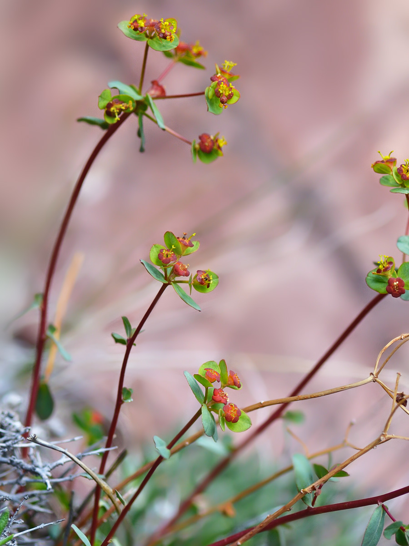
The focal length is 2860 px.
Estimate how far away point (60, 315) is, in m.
0.85
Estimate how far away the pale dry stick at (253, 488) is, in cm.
73.1
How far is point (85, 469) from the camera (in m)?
0.67
